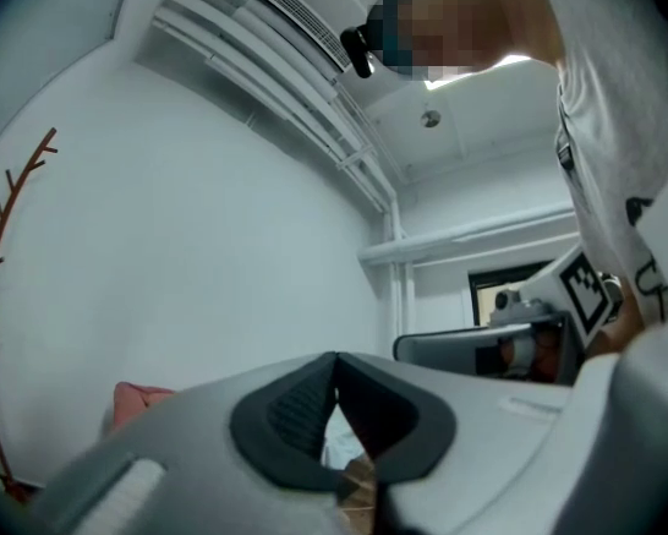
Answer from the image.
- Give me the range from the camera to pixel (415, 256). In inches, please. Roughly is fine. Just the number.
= 80
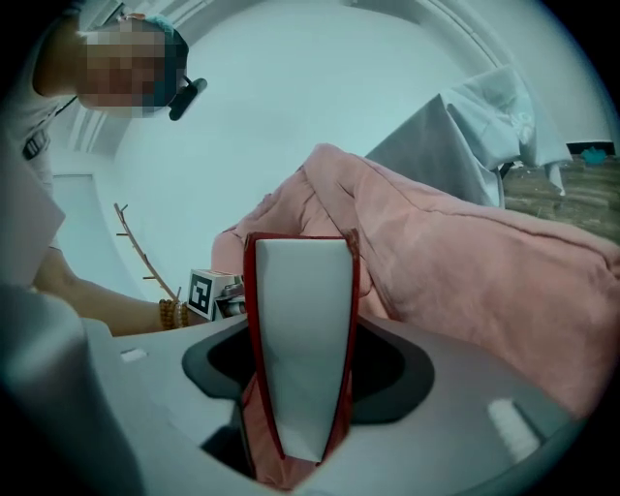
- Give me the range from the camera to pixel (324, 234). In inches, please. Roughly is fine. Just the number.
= 18
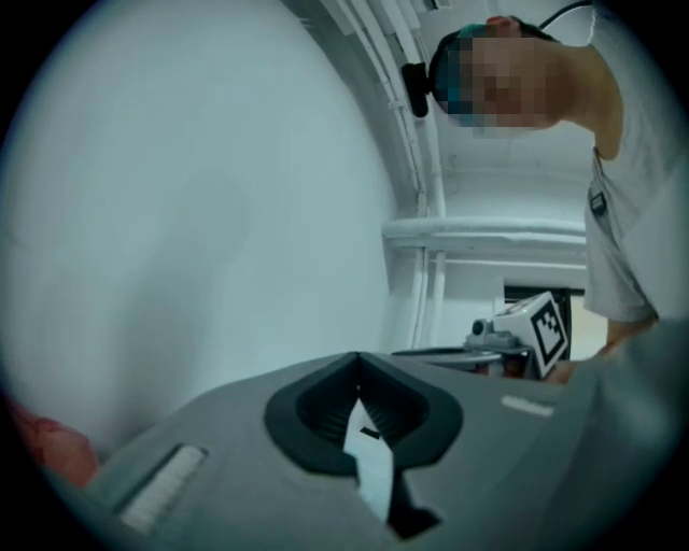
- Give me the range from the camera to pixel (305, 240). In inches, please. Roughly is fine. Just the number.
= 28
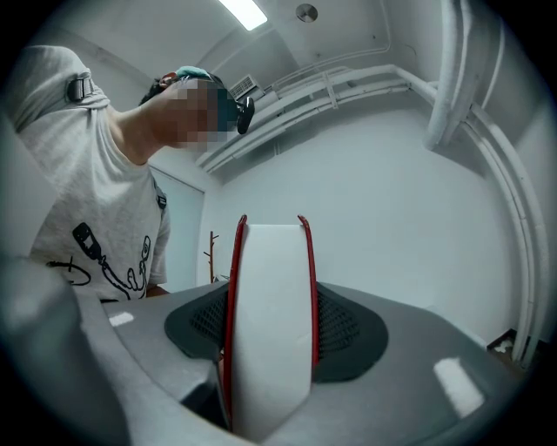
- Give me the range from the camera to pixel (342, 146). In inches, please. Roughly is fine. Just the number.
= 52
